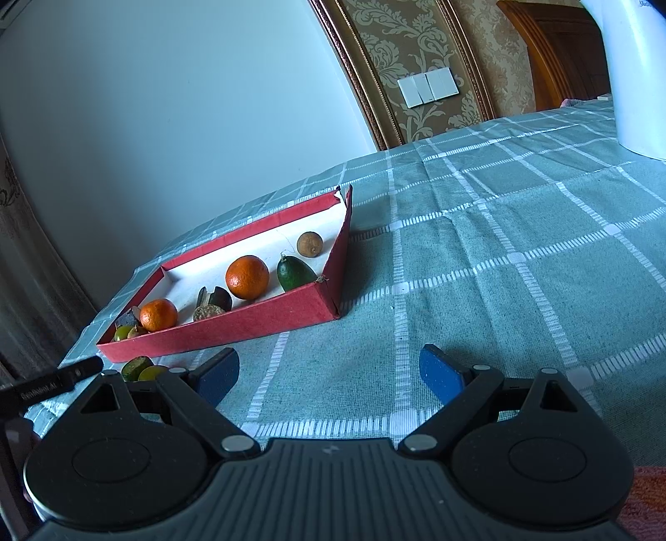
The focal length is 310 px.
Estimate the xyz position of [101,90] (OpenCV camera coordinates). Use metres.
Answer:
(-0.770, -0.635, 0.688)

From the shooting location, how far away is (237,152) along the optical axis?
2.819ft

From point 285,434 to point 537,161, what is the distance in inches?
15.44

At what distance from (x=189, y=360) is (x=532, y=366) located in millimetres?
263

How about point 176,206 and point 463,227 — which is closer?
point 463,227

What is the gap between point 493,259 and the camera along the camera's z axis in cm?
20.2

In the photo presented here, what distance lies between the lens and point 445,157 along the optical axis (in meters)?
0.43

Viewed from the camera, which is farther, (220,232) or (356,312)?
(220,232)

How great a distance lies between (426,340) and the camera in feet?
0.57

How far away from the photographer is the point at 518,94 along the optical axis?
2.607 feet

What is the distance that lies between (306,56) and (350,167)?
45.6 centimetres

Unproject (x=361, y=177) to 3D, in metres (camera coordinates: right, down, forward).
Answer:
(0.054, -0.173, 0.511)

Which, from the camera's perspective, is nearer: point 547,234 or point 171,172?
point 547,234

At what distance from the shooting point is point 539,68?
0.66 metres

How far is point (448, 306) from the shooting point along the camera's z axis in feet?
0.61

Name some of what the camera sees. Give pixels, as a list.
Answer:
- black bar (58, 381)

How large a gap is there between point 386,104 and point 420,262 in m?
0.70

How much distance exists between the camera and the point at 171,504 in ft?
0.12
